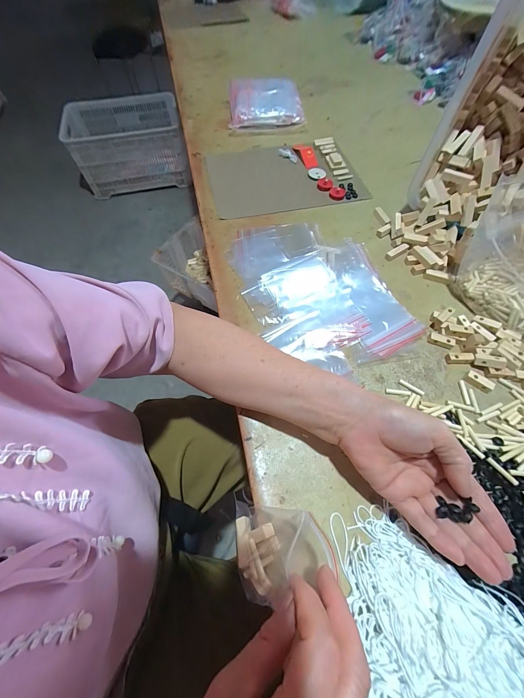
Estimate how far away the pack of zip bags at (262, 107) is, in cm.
70.8
